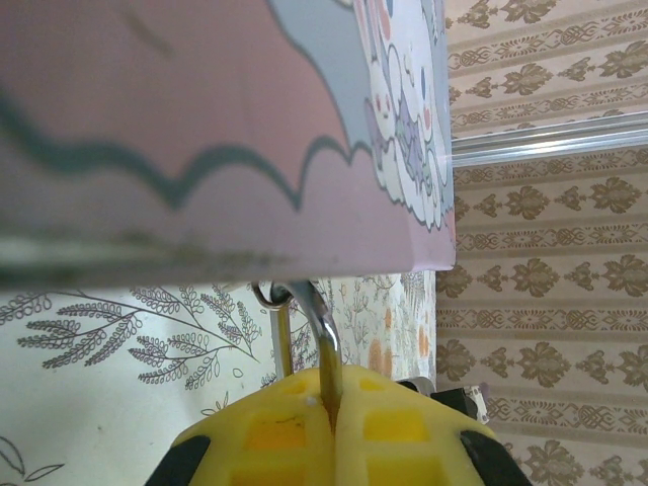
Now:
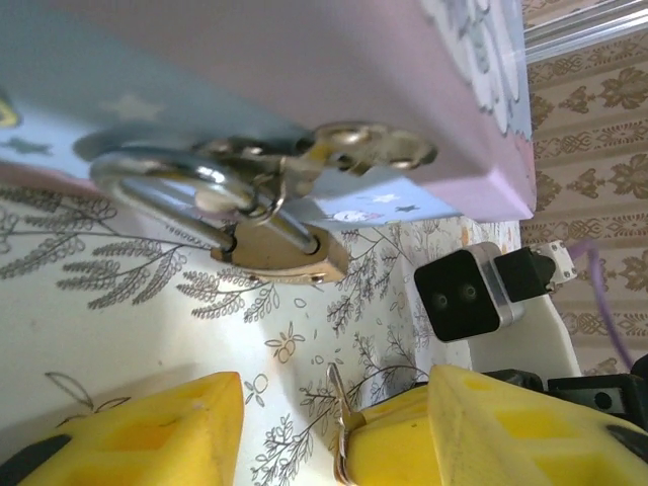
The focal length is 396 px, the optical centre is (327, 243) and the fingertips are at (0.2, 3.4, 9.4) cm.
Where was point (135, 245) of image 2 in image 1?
[97, 307]
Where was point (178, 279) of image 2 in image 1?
[131, 343]
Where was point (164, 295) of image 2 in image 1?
[116, 357]
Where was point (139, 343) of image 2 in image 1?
[83, 406]
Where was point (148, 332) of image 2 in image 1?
[93, 395]
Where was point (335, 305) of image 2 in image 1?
[269, 377]
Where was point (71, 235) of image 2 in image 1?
[41, 293]
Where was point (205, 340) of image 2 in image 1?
[146, 406]
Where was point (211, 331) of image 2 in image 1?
[153, 397]
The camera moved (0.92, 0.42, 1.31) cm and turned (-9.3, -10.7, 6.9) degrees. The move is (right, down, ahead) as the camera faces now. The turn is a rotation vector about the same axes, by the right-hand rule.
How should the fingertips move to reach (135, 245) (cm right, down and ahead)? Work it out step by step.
In image 1: (97, 307)
Lens distortion: small
Without the rotation = (97, 307) rotated by (9.3, 10.7, -6.9) degrees = (194, 260)
Shift in x = 194 − 135 = 59 px
Pixels from centre = 194 − 327 = -133 px
Depth = (focal length × move right − pixels from centre × move ahead) / shift = (396 × 0.92 − (-133) × 1.31) / 59 = (364.32 − (-174.23)) / 59 = 538.55 / 59 = 9.1 cm
Right of the camera = (x − centre x) × depth / focal length = (135 − 327) × 9.1 / 396 = -4.4 cm
Down from the camera = (y − centre y) × depth / focal length = (245 − 243) × 9.1 / 396 = 0.0 cm
From the fingertips = (right, down, depth) − fingertips = (-4.4, 0.0, 9.1) − (0.2, 3.4, 9.4) = (-4.6, -3.4, -0.3) cm
Between the fingers? no
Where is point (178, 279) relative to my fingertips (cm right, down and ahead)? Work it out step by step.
In image 1: (131, 343)
Lens distortion: small
Without the rotation = (131, 343) rotated by (9.3, 10.7, -6.9) degrees = (229, 289)
Shift in x = 229 − 178 = 51 px
Pixels from centre = 229 − 327 = -98 px
Depth = (focal length × move right − pixels from centre × move ahead) / shift = (396 × 0.92 − (-98) × 1.31) / 51 = (364.32 − (-128.38)) / 51 = 492.7 / 51 = 9.7 cm
Right of the camera = (x − centre x) × depth / focal length = (178 − 327) × 9.7 / 396 = -3.6 cm
Down from the camera = (y − centre y) × depth / focal length = (279 − 243) × 9.7 / 396 = 0.9 cm
From the fingertips = (right, down, depth) − fingertips = (-3.6, 0.9, 9.7) − (0.2, 3.4, 9.4) = (-3.8, -2.5, 0.3) cm
Between the fingers? no
